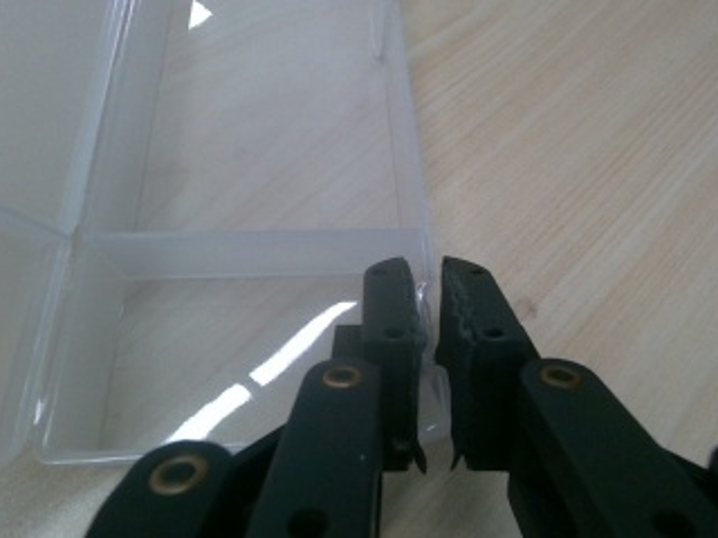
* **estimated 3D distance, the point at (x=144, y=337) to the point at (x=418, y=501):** 6.9 cm.
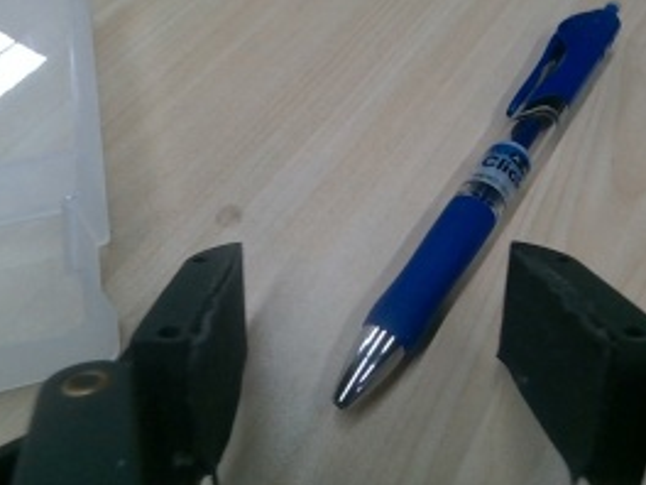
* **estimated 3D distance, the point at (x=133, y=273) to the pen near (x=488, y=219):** 8.3 cm.
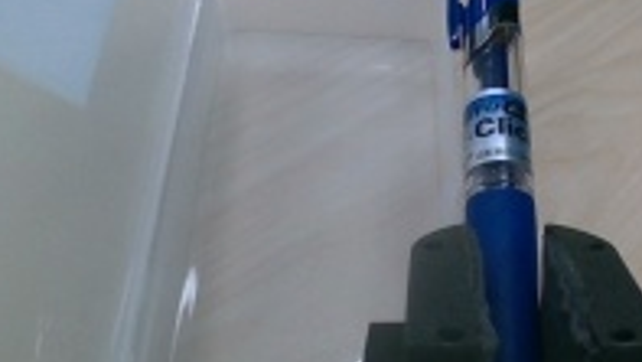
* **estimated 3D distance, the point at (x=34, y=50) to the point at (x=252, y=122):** 6.0 cm.
